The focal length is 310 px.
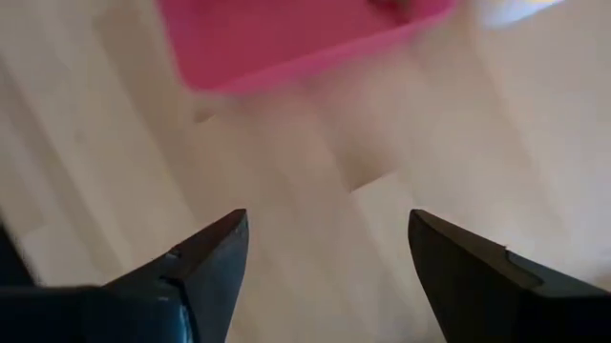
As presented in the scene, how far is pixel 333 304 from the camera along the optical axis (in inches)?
10.80

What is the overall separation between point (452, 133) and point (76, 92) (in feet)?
1.115

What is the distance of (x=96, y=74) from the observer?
287 millimetres

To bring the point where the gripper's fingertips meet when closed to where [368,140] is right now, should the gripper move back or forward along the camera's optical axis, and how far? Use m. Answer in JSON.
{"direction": "forward", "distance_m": 0.147}

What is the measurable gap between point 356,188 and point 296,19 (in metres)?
0.149

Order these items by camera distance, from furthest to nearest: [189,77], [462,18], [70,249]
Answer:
[70,249] → [462,18] → [189,77]

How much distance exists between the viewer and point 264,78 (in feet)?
0.682

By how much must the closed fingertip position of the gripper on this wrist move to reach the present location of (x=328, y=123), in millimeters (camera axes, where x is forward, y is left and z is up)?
(151, -10, 58)

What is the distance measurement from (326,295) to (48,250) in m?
0.285

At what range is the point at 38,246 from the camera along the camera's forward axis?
12.37 inches

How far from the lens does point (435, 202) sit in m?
0.254

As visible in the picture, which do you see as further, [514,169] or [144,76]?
[144,76]

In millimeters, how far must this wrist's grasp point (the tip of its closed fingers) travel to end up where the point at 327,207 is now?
159

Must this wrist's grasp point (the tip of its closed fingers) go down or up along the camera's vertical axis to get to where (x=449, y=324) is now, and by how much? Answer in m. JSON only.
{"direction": "down", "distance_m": 0.026}

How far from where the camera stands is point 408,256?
0.857ft

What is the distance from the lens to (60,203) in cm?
30.6

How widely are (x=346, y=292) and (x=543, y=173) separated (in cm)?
18.5

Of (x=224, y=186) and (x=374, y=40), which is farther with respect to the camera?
(x=224, y=186)

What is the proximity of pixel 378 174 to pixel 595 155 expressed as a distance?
161 mm

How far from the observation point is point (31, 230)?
0.314 metres

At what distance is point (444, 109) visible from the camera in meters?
0.245

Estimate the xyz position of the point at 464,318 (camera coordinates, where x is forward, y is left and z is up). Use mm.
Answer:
(81, -42, -39)

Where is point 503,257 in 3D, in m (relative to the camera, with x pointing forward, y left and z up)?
(0.070, -0.045, -0.020)

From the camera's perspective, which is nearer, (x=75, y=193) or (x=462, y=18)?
(x=462, y=18)

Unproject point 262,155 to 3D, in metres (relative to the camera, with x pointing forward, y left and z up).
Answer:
(0.271, 0.037, 0.013)

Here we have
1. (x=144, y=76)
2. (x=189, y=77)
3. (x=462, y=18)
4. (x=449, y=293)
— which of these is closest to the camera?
(x=449, y=293)

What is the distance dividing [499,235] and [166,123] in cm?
30.0
